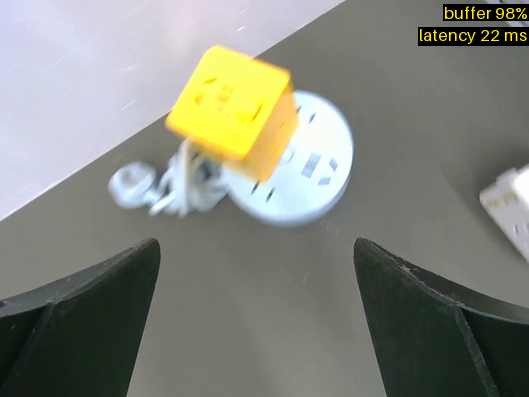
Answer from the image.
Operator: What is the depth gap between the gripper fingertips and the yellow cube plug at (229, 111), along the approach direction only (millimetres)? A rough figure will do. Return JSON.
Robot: {"answer_mm": 80}
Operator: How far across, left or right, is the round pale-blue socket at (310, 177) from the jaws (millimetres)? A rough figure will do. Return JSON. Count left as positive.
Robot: {"left_mm": -37}
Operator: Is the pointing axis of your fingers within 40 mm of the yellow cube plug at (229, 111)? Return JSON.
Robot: {"answer": true}
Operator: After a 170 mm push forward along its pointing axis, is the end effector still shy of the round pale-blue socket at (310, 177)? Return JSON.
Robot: {"answer": false}
